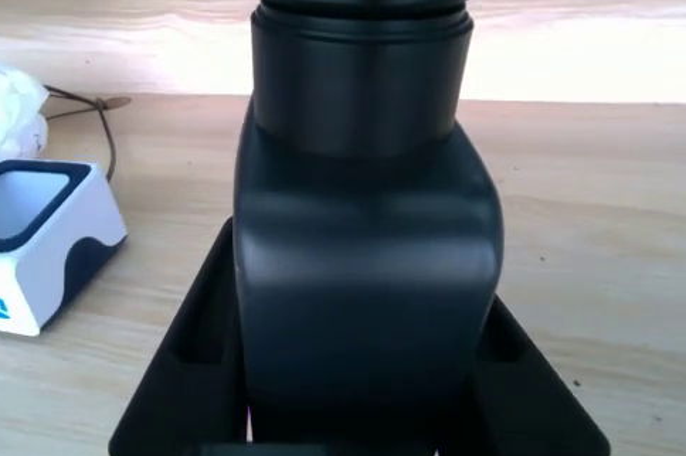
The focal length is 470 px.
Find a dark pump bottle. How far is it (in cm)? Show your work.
Pixel: (367, 211)
Edge pixels: (234, 213), (501, 213)
Apparent size = 501 - 234 = 267 px
True size ≈ 3.7 cm
Distance = focal length × true size / apparent size = 470 × 3.7 / 267 = 6.5 cm
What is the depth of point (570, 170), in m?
0.402
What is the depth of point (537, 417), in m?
0.071
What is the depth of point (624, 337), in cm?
26.4
